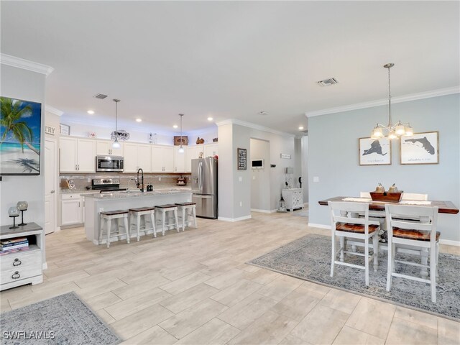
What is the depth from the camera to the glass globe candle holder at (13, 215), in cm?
295.3
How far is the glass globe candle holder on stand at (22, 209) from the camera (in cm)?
299.0
